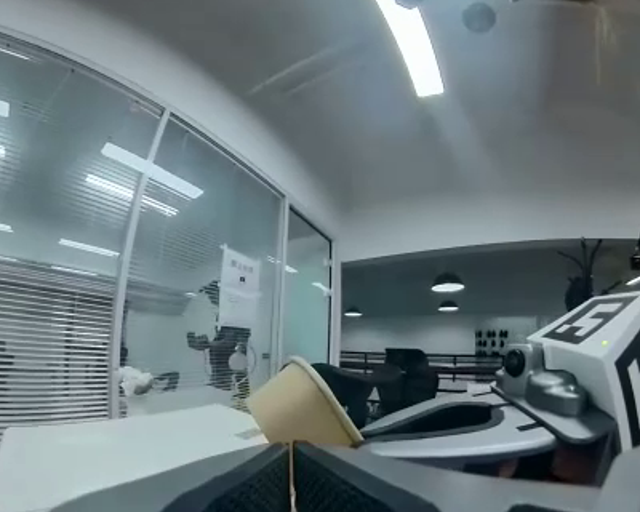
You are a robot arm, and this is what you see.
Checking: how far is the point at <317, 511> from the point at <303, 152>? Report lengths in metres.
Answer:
The Euclidean distance from the point at <317, 511> to the point at <303, 152> measures 2.54 meters.
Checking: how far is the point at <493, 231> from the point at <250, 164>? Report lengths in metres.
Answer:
The Euclidean distance from the point at <493, 231> to the point at <250, 164> measures 2.04 meters.
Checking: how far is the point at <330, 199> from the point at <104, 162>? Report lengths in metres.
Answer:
The Euclidean distance from the point at <330, 199> to the point at <104, 162> measures 2.15 meters.
